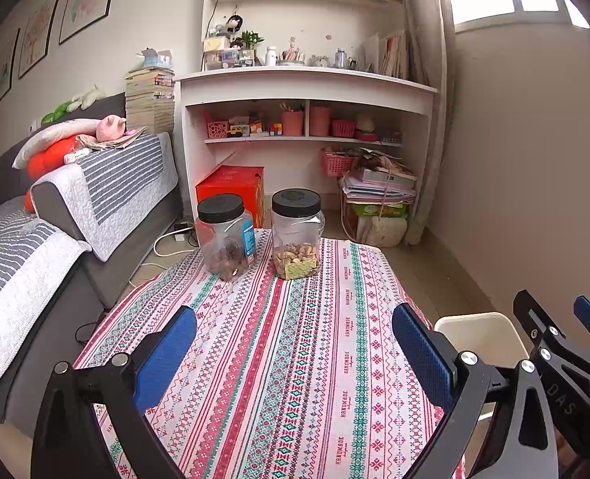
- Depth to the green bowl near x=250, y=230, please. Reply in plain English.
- The camera can't see the green bowl from here.
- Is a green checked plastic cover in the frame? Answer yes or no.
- no
